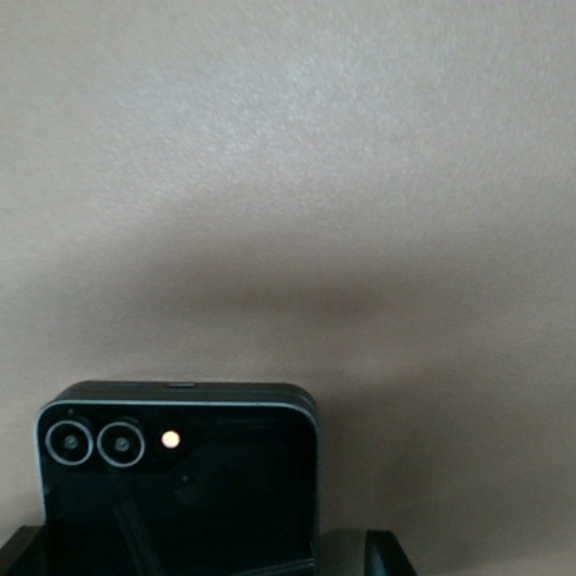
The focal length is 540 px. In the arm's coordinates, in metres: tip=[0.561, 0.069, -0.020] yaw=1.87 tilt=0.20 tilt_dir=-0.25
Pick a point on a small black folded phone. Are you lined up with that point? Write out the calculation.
Small black folded phone: at (180, 526)
Spot straight below the gripper: (208, 541)
Error right in the image ≈ -0.002 m
Error up in the image ≈ 0.021 m
Image right, in the arm's axes = (cos(yaw), sin(yaw)) = (cos(1.87), sin(1.87)) = (-0.295, 0.956)
Image up, in the arm's axes = (-sin(yaw), cos(yaw)) = (-0.956, -0.295)
Move = error right × image right + error up × image up = -0.002 × (-0.295, 0.956) + 0.021 × (-0.956, -0.295) = (-0.019, -0.008) m
Target = tip + move = (0.561, 0.069) + (-0.019, -0.008) = (0.542, 0.061) m
Length of the move = √((-0.019)² + (-0.008)²) = 0.021 m
Lined up (within 0.02 m)? 0.021 ≥ 0.02, so no
